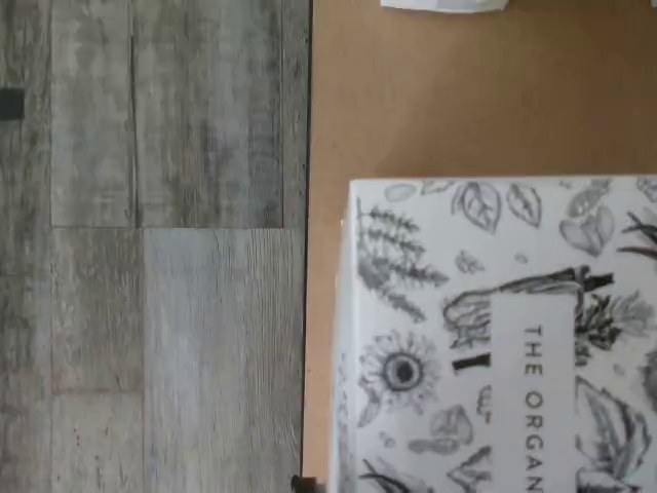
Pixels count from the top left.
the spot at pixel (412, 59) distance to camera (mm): 291
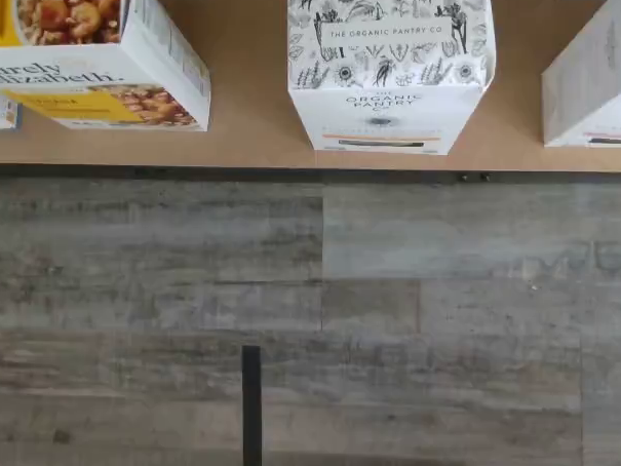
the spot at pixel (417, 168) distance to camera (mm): 552
